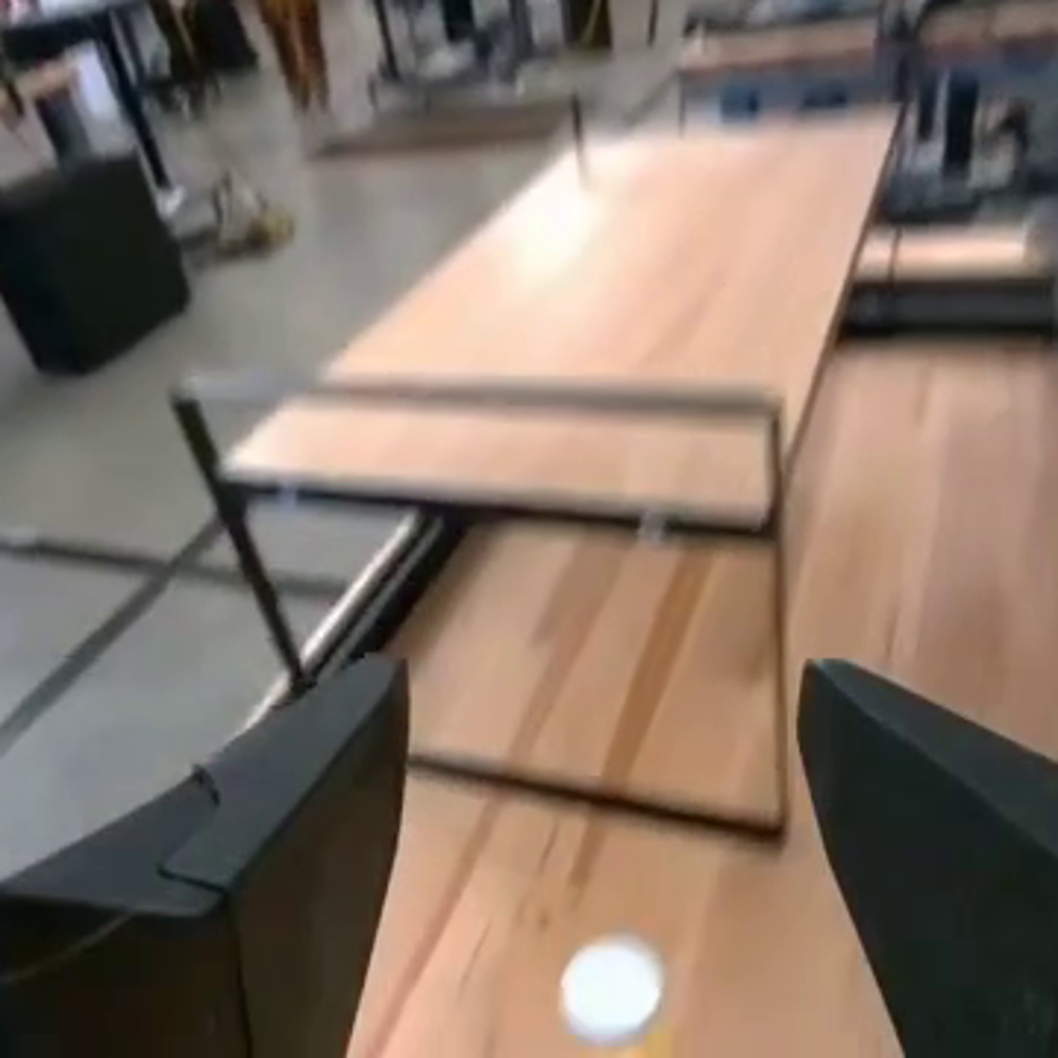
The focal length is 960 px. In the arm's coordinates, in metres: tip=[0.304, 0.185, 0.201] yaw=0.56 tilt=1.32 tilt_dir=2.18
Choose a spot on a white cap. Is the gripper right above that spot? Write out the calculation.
White cap: pixel (618, 974)
Spot straight below the gripper: below the image
Error right in the image ~ -0.019 m
Error up in the image ~ 0.062 m
Image right, in the arm's axes = (cos(yaw), sin(yaw)) = (cos(0.56), sin(0.56)) = (0.847, 0.531)
Image up, in the arm's axes = (-sin(yaw), cos(yaw)) = (-0.531, 0.847)
Move = error right * image right + error up * image up = -0.019 * (0.847, 0.531) + 0.062 * (-0.531, 0.847) = (-0.049, 0.042) m
Goal = tip + move = (0.304, 0.185) + (-0.049, 0.042) = (0.255, 0.227) m
Distance to move = sqrt((-0.049)**2 + 0.042**2) = 0.065 m
Lined up (within 0.02 m)? 0.065 >= 0.02, so no
